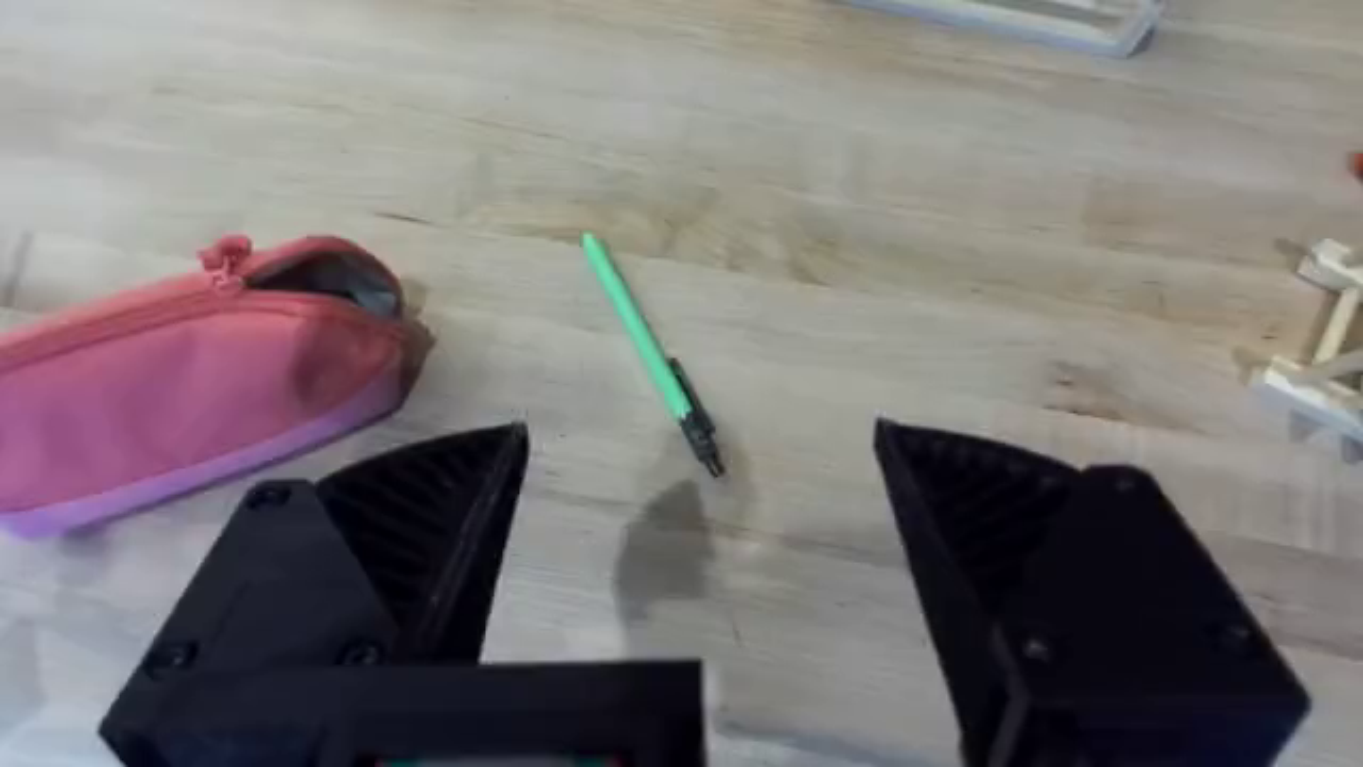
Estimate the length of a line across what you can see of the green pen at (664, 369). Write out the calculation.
True size: about 14.5 cm
Edges: (588, 233), (722, 473)
Apparent size = sqrt((722 - 588)^2 + (473 - 233)^2) = 275 px
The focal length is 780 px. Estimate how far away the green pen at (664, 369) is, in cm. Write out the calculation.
Depth = focal length * true size / apparent size = 780 * 14.5 / 275 = 41.1 cm
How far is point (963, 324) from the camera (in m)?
0.399
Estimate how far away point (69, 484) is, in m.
0.367
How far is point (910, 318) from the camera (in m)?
0.402
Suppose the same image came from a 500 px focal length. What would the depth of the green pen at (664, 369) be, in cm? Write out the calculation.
Depth = focal length * true size / apparent size = 500 * 14.5 / 275 = 26.4 cm
